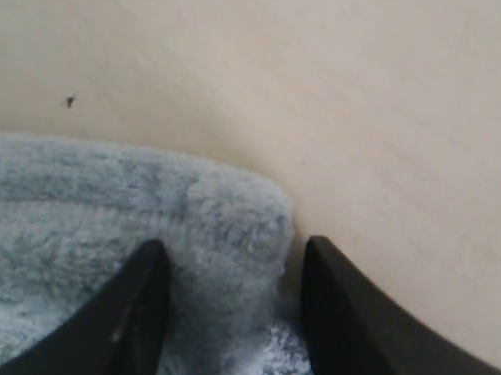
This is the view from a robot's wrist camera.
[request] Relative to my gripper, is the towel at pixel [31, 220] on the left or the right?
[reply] left
